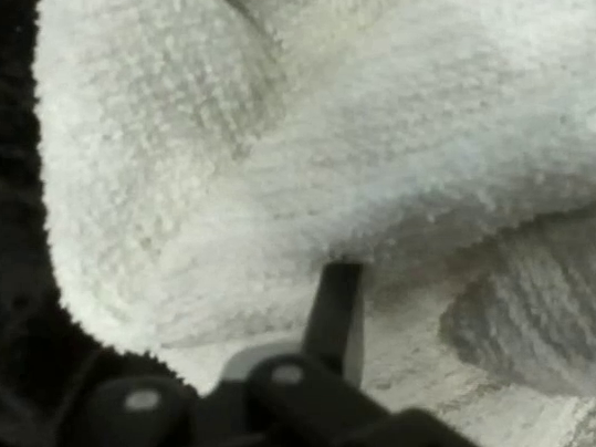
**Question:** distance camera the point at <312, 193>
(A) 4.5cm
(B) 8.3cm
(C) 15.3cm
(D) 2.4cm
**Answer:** C

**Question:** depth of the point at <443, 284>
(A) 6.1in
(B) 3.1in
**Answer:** A

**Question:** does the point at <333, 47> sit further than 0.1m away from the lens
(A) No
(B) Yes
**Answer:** B

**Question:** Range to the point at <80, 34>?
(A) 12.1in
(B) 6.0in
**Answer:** B

